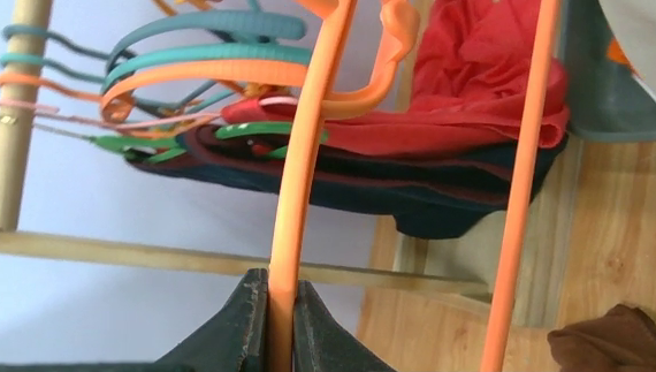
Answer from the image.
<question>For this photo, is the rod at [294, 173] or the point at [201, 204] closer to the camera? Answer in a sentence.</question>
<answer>When the rod at [294, 173] and the point at [201, 204] are compared by distance to the camera, the closer is the rod at [294, 173].</answer>
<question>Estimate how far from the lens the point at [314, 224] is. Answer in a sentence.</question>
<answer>Relative to the camera, the point at [314, 224] sits at a depth of 856 millimeters.</answer>
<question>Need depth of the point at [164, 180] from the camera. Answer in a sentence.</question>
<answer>From the look of it, the point at [164, 180] is 736 millimeters from the camera.</answer>
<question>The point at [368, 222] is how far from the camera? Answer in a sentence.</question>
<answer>The camera is separated from the point at [368, 222] by 907 millimeters.</answer>
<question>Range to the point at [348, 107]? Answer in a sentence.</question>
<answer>The distance from the camera to the point at [348, 107] comes out to 140 millimeters.</answer>
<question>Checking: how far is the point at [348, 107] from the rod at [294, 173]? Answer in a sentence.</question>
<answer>In the real scene, the point at [348, 107] and the rod at [294, 173] are separated by 28 millimeters, point to point.</answer>
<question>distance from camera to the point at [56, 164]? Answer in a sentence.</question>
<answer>The estimated depth of the point at [56, 164] from the camera is 673 millimeters.</answer>
